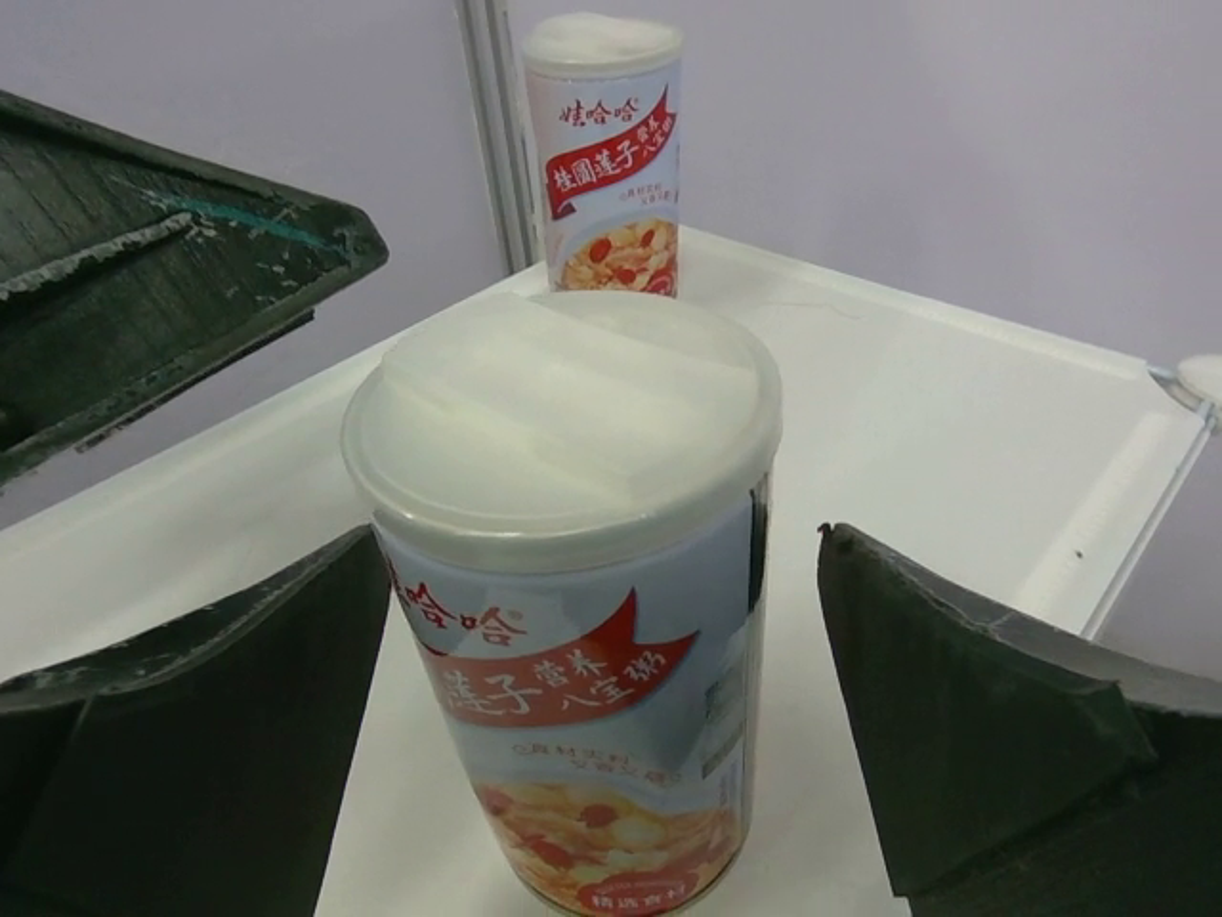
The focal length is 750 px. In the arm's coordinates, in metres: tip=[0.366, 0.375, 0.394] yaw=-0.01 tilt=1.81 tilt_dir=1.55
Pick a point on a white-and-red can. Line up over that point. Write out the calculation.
White-and-red can: pixel (600, 71)
Going straight down, the gripper lands at: (601, 545)
Error right in the image ≈ 0.001 m
Error up in the image ≈ 0.206 m
Image right, in the arm's axes = (cos(yaw), sin(yaw)) = (cos(-0.01), sin(-0.01)) = (1.000, -0.010)
Image up, in the arm's axes = (-sin(yaw), cos(yaw)) = (0.010, 1.000)
Move = error right × image right + error up × image up = 0.001 × (1.000, -0.010) + 0.206 × (0.010, 1.000) = (0.003, 0.206) m
New position = tip + move = (0.366, 0.375) + (0.003, 0.206) = (0.369, 0.581) m
Distance to move = √(0.003² + 0.206²) = 0.206 m
Lined up already (within 0.02 m)? 0.206 ≥ 0.02, so no
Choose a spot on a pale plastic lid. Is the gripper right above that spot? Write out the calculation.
Pale plastic lid: pixel (558, 430)
Going straight down, the gripper lands at: (601, 545)
Error right in the image ≈ -0.003 m
Error up in the image ≈ -0.025 m (measured parallel to the ground, though from here the point appears above the landing spot)
Image right, in the arm's axes = (cos(yaw), sin(yaw)) = (cos(-0.01), sin(-0.01)) = (1.000, -0.010)
Image up, in the arm's axes = (-sin(yaw), cos(yaw)) = (0.010, 1.000)
Move = error right × image right + error up × image up = -0.003 × (1.000, -0.010) + (-0.025) × (0.010, 1.000) = (-0.003, -0.025) m
New position = tip + move = (0.366, 0.375) + (-0.003, -0.025) = (0.363, 0.350) m
Distance to move = √((-0.003)² + (-0.025)²) = 0.025 m
Lined up (within 0.02 m)? 0.025 ≥ 0.02, so no
